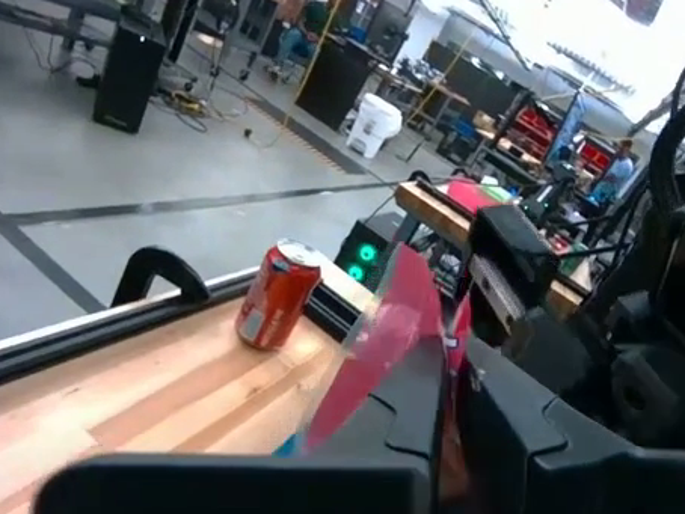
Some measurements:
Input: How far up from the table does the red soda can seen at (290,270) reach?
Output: 12.1 cm.
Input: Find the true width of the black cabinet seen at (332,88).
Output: 55.8 cm.
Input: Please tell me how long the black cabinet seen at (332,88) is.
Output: 88.2 cm.
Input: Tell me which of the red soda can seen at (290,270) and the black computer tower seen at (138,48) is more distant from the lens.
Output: The black computer tower.
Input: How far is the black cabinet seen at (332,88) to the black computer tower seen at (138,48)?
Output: 275.0 cm.
